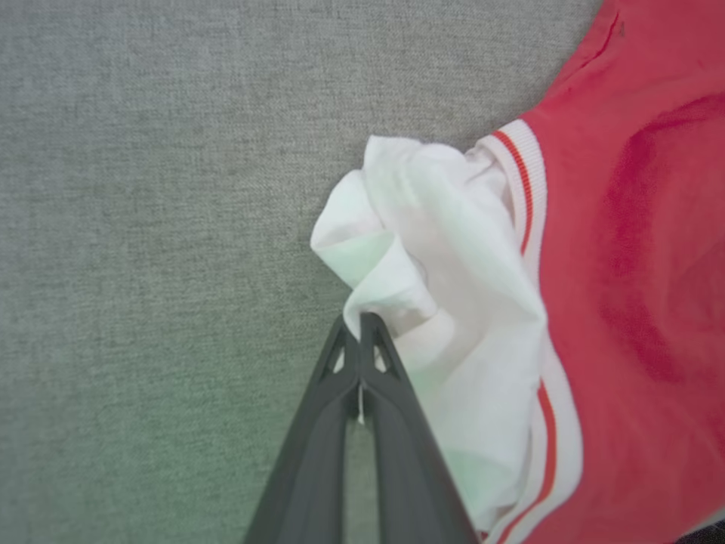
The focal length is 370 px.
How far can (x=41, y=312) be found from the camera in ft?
0.36

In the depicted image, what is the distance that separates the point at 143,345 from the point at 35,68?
3.86 inches

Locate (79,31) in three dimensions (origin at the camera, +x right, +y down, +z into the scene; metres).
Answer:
(-0.095, -0.081, 0.117)

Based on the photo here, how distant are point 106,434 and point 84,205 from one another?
7.2 cm

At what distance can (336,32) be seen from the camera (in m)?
0.13

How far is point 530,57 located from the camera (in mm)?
138

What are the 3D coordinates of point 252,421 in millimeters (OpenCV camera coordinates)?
(-35, 48, 120)

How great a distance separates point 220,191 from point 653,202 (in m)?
0.17

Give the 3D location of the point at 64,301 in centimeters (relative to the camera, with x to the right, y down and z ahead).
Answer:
(-9.1, 0.9, 11.1)

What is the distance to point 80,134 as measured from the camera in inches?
4.49

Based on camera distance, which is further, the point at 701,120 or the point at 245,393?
the point at 701,120

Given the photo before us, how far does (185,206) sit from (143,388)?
0.192 ft

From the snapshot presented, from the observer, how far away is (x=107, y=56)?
117 mm

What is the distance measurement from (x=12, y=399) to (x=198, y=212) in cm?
8.0

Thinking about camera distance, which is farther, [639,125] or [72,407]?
[639,125]

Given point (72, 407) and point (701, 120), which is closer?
point (72, 407)

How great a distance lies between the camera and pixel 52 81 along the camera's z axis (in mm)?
114

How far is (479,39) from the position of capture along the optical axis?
5.35 inches

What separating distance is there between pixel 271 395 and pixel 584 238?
13.4cm

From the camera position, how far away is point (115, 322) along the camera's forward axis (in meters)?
0.11

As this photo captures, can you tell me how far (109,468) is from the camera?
0.373ft
